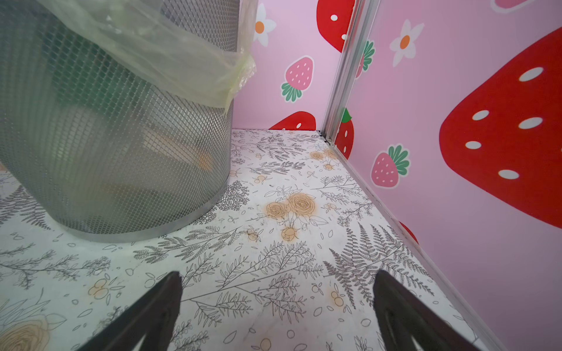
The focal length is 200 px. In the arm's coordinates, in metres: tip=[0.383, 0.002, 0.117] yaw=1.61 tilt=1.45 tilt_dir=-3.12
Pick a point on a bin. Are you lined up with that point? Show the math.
Bin: at (121, 146)
Where the gripper would land, going straight down: below the picture
Offset right in the picture ~ -0.124 m
Offset up in the picture ~ 0.084 m
Picture right, in the arm's axes = (cos(yaw), sin(yaw)) = (cos(1.61), sin(1.61)) = (-0.039, 0.999)
Picture up, in the arm's axes = (-sin(yaw), cos(yaw)) = (-0.999, -0.039)
Move = offset right * picture right + offset up * picture up = -0.124 * (-0.039, 0.999) + 0.084 * (-0.999, -0.039) = (-0.079, -0.127) m
Goal = tip + move = (0.383, 0.002) + (-0.079, -0.127) = (0.304, -0.125) m
Distance to move = sqrt((-0.079)**2 + (-0.127)**2) = 0.150 m
Lined up (within 0.02 m)? 0.150 >= 0.02, so no
